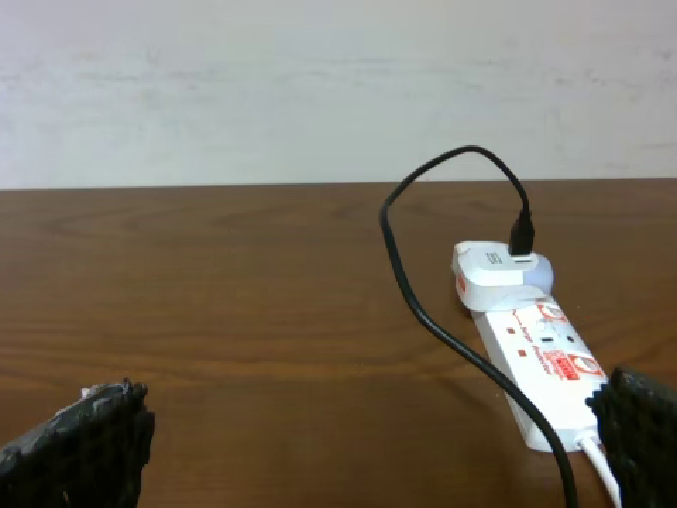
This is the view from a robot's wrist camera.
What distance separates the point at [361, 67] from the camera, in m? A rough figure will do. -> Around 0.55m
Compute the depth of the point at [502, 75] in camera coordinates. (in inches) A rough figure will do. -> Around 22in
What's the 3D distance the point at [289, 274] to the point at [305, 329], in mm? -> Around 83mm
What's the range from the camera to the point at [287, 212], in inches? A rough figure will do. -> Around 22in
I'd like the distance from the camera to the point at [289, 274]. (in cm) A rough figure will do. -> Around 44cm
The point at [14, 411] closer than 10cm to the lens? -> No
